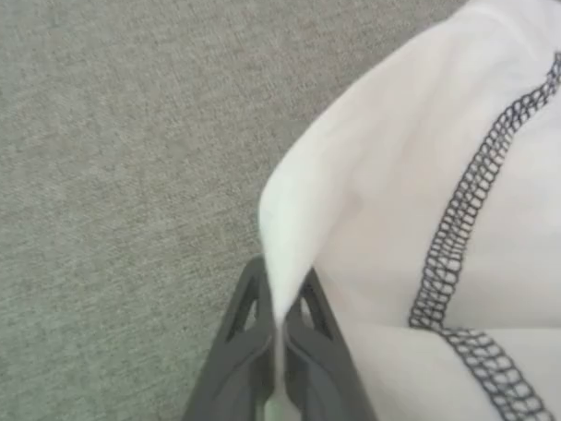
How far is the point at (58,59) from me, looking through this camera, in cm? 14.7 centimeters.
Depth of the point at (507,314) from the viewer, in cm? 10.8 centimeters.
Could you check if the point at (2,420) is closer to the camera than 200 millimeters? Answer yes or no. Yes.
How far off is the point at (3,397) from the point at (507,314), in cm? 12.3 centimeters.
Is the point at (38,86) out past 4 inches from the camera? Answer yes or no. Yes.
